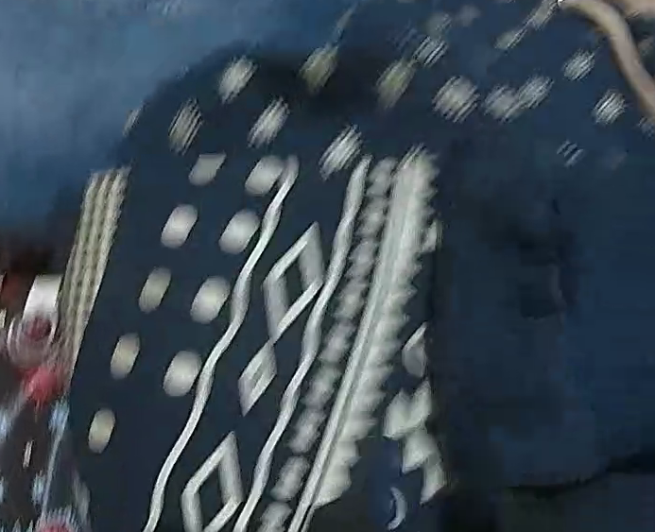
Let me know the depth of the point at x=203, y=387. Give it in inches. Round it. Around 6 inches.
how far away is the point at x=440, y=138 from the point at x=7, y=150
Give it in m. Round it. Estimated: 0.16 meters.
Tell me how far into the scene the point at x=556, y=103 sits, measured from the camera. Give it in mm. 180 millimeters or so.
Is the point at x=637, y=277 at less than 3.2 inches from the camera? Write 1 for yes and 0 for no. 0
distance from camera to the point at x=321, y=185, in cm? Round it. 16 centimeters, roughly.
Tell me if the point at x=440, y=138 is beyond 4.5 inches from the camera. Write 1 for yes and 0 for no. 1
